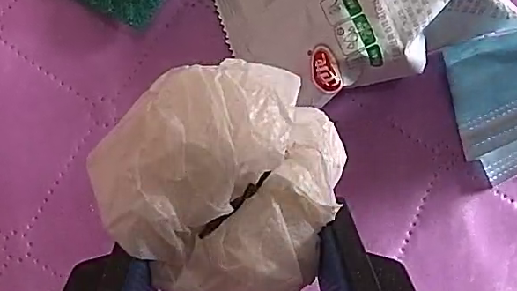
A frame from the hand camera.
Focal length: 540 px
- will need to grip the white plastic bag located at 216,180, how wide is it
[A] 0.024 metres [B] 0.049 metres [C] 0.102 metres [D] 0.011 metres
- [B] 0.049 metres
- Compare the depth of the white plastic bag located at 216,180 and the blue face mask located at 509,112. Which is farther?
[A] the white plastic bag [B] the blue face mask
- [B] the blue face mask
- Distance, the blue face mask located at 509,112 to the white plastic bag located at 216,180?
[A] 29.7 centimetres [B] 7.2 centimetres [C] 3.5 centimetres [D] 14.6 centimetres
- [D] 14.6 centimetres
